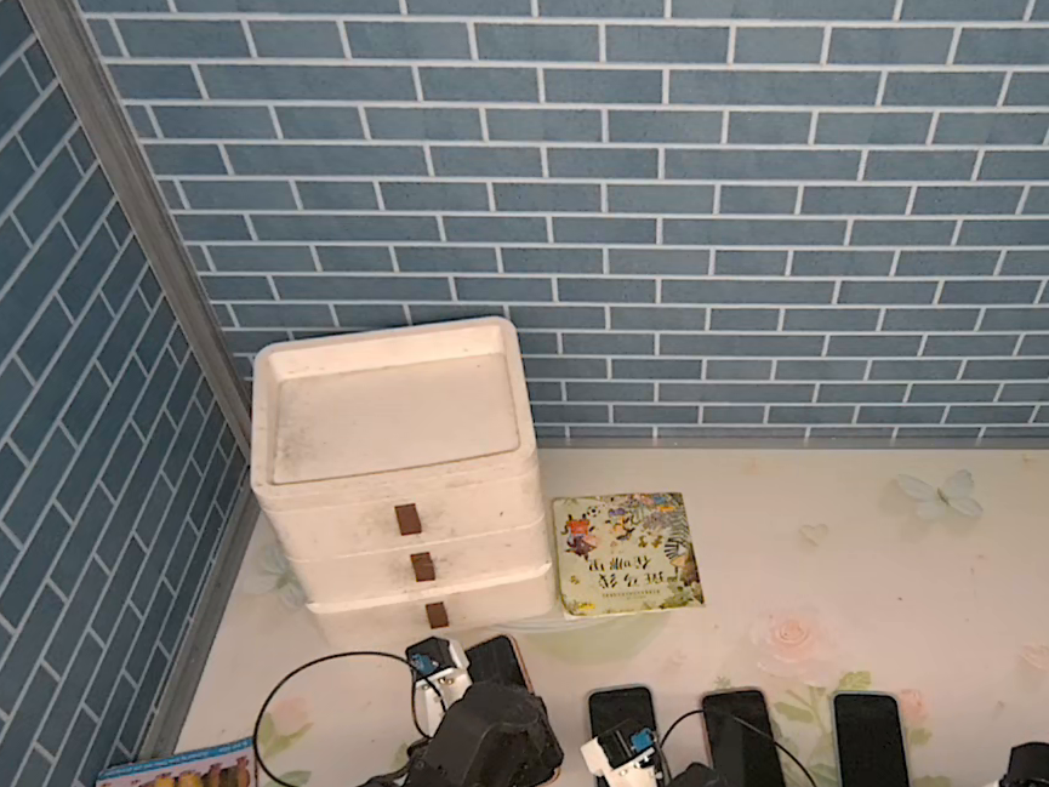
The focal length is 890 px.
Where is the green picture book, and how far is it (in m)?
(627, 552), 1.114 m
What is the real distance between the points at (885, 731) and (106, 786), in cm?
80.5
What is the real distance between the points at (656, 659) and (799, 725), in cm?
17.5
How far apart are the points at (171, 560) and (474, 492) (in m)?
0.435
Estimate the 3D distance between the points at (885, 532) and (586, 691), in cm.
44.5
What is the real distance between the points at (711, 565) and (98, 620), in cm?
66.8
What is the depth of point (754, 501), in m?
1.180
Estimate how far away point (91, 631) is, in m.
0.900
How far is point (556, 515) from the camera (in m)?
1.140
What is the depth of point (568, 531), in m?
1.122
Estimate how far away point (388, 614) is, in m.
0.979
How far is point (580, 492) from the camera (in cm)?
115.9
